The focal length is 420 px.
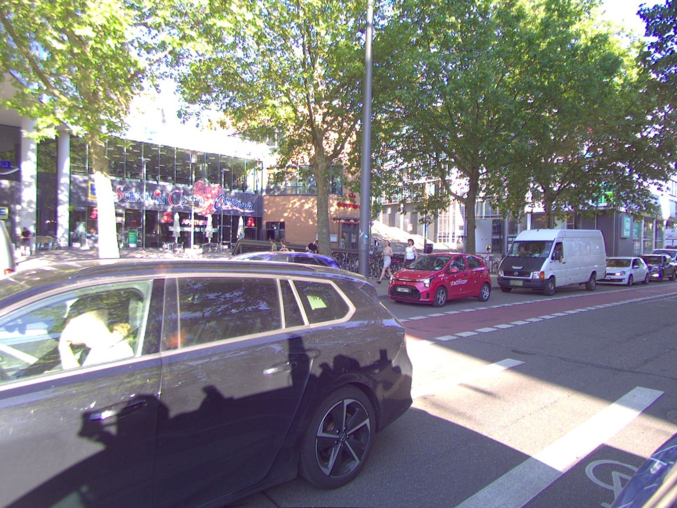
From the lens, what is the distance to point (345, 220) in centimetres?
4564

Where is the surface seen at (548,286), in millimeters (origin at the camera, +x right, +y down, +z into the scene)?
(7628, 1124, 15554)

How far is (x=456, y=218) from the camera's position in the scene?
71.9 metres

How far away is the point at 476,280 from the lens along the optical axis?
12805mm

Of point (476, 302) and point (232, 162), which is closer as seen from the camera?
point (476, 302)

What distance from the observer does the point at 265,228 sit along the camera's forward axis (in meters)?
46.3

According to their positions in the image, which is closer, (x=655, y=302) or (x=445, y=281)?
(x=445, y=281)

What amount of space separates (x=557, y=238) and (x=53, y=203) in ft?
123

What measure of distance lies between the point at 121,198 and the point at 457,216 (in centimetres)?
5266

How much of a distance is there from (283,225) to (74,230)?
824 inches

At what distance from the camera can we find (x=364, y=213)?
15089 millimetres

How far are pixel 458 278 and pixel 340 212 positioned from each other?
33.6 metres

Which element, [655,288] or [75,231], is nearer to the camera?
[655,288]

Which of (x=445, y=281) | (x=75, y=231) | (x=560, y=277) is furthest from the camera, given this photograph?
(x=75, y=231)

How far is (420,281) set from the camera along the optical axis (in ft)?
37.9

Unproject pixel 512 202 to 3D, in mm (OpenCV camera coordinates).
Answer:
(14168, -4083, 34709)

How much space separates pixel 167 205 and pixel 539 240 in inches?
1316

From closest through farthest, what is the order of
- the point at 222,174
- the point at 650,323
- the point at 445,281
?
the point at 650,323, the point at 445,281, the point at 222,174

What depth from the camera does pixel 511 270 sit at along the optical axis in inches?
637

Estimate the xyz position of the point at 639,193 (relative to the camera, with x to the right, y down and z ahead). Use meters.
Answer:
(21.23, -4.09, 30.31)

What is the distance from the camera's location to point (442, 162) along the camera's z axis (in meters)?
25.1

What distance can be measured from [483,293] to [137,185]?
1359 inches

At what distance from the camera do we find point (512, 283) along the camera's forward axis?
16129mm
